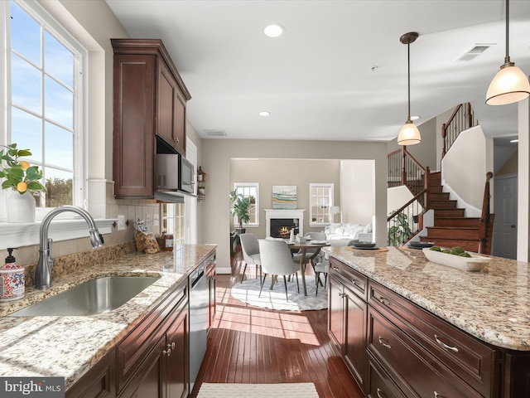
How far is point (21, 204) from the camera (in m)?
1.265
